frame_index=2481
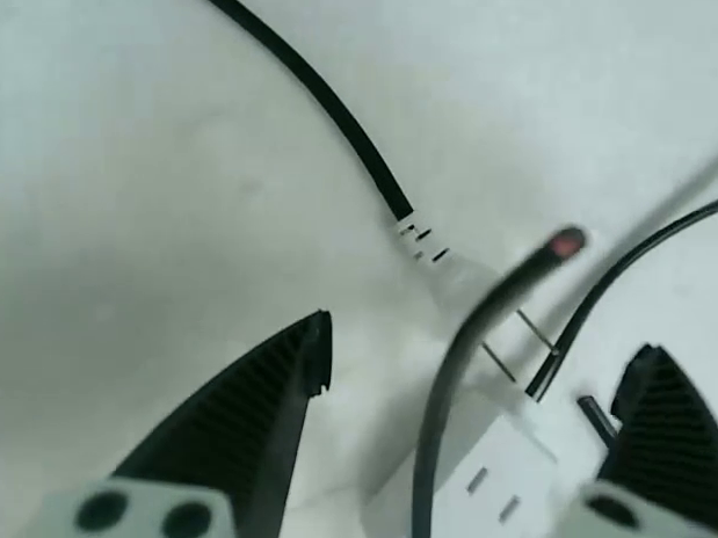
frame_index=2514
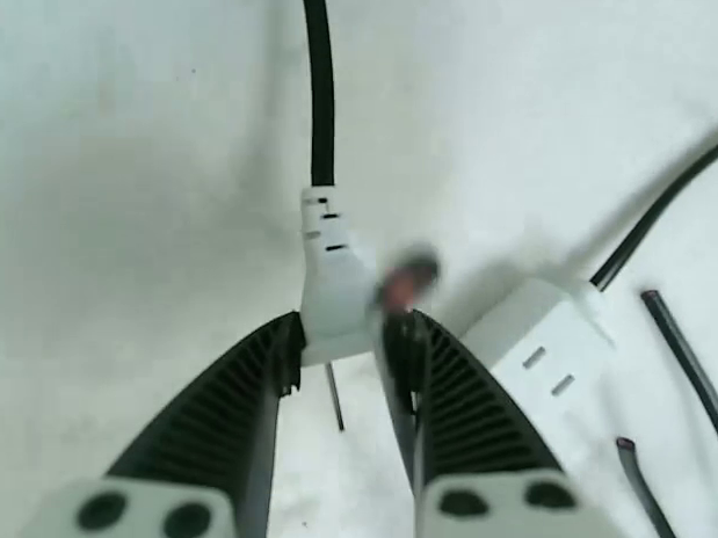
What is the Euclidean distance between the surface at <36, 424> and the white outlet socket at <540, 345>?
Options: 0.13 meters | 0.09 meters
0.13 meters
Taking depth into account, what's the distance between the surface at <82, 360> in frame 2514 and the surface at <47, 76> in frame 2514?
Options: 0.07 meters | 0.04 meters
0.07 meters
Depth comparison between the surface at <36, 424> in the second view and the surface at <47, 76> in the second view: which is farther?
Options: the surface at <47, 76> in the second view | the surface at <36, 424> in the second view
the surface at <36, 424> in the second view
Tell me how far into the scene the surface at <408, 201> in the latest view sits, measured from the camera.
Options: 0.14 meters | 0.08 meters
0.14 meters
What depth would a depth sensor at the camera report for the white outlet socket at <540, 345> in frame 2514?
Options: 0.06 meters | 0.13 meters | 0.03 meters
0.13 meters
